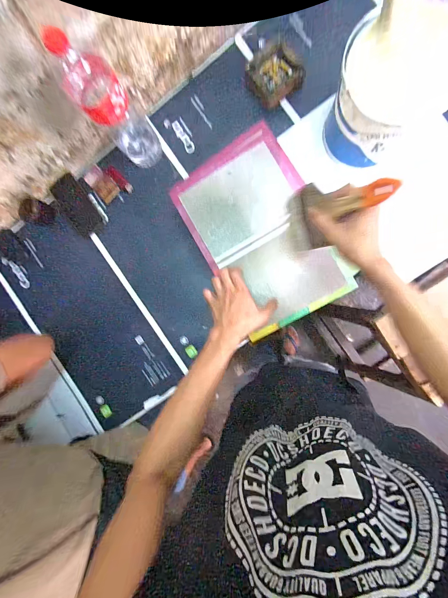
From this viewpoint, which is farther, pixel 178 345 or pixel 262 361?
pixel 262 361

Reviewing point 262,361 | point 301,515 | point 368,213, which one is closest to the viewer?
point 301,515

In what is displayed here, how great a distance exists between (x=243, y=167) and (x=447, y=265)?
25.80 inches

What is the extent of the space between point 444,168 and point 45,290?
3.530ft

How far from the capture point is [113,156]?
68.6 centimetres

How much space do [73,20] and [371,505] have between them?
0.81 metres

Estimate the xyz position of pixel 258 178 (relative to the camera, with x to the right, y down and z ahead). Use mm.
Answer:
(71, -253, 557)

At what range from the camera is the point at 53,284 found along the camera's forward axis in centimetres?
78.4

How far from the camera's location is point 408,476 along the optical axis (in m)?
0.27

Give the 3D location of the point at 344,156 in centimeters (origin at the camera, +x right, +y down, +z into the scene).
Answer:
(28.0, -33.1, 61.9)

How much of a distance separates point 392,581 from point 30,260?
953 millimetres

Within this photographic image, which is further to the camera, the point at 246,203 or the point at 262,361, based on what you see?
the point at 262,361

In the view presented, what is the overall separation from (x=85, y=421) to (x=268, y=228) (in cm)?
69.5

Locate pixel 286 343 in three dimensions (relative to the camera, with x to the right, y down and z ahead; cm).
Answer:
(33.3, 23.8, 141.1)

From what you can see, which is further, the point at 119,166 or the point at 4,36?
the point at 119,166

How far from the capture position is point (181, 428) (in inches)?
15.18

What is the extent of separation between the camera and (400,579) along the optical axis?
0.580 ft

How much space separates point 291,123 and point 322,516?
755mm

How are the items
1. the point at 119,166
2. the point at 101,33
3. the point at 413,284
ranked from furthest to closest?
the point at 413,284, the point at 119,166, the point at 101,33

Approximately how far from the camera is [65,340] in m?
0.76

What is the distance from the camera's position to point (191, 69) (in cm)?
68.4

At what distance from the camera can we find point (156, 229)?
705mm

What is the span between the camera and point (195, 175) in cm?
57.6
